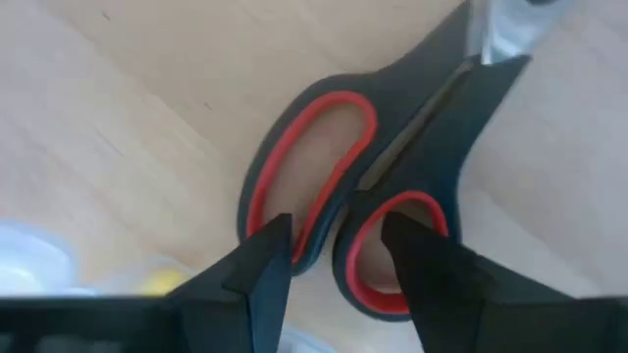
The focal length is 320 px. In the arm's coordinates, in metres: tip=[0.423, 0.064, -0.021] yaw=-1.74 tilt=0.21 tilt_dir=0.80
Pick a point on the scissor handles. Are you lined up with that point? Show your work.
Scissor handles: at (324, 168)
Going straight down, the gripper lands at: (344, 230)
Offset right in the picture ≈ -0.006 m
Offset up in the picture ≈ 0.023 m
Picture right, in the arm's axes = (cos(yaw), sin(yaw)) = (cos(-1.74), sin(-1.74)) = (-0.168, -0.986)
Picture up, in the arm's axes = (-sin(yaw), cos(yaw)) = (0.986, -0.168)
Move = offset right × picture right + offset up × picture up = -0.006 × (-0.168, -0.986) + 0.023 × (0.986, -0.168) = (0.024, 0.002) m
New position = tip + move = (0.423, 0.064) + (0.024, 0.002) = (0.447, 0.066) m
Distance to move = √(0.024² + 0.002²) = 0.024 m
Lined up (within 0.02 m)? 0.024 ≥ 0.02, so no
